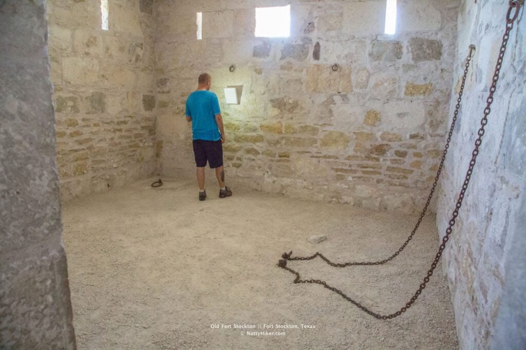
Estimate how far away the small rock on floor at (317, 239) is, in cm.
335.5
